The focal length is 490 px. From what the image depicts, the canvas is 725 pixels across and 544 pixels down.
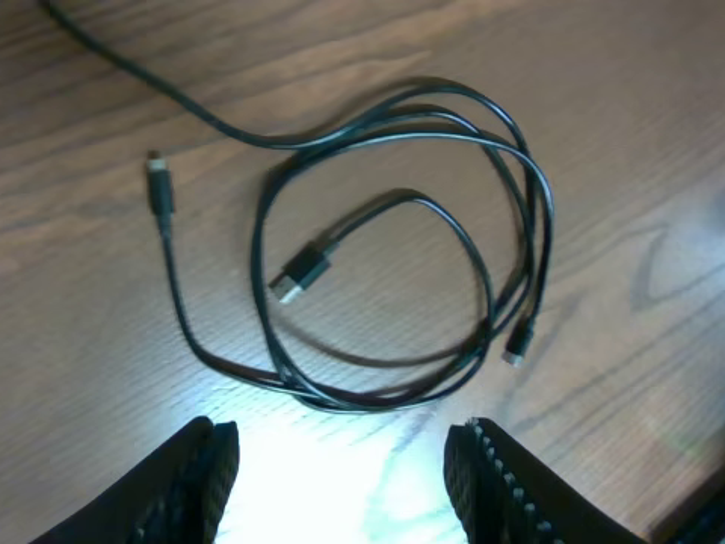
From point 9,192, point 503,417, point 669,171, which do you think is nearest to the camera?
point 9,192

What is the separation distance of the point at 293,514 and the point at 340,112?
22.7 centimetres

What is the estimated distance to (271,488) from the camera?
0.27 meters

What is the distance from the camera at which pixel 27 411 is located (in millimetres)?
227

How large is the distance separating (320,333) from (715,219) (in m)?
0.31

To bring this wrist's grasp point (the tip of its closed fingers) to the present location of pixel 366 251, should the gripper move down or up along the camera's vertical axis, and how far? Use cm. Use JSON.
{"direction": "up", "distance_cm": 4.5}

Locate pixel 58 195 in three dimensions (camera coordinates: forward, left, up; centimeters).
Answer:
(22.6, 14.4, 3.6)

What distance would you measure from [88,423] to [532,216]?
27.8 cm

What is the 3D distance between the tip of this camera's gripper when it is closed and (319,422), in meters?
0.19

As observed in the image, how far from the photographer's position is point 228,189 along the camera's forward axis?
0.25 m

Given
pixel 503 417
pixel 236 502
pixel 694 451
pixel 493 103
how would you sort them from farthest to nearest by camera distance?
pixel 694 451 → pixel 503 417 → pixel 493 103 → pixel 236 502

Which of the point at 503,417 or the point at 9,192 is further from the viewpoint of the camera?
the point at 503,417

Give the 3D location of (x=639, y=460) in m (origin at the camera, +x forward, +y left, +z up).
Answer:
(0.361, -0.201, -0.136)

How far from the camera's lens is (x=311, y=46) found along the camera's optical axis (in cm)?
26.2

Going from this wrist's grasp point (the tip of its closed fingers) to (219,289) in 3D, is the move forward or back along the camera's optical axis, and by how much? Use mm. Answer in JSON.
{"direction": "forward", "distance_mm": 159}

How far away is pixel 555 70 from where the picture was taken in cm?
31.6

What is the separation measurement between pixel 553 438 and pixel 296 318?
0.20 metres

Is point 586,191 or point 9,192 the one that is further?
point 586,191

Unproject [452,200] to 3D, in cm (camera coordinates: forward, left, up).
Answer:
(29.6, -5.3, 4.3)

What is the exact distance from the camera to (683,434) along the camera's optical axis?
37.4 centimetres

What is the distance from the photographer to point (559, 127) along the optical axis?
31.9cm

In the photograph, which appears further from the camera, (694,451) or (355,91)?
(694,451)

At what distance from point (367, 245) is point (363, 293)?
0.03 m

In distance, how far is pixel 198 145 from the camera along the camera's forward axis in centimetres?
24.6

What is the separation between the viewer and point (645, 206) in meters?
0.35

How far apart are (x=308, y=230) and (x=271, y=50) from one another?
0.10m

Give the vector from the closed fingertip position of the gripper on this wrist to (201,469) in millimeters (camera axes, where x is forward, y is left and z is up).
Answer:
(-10, 24, -1)
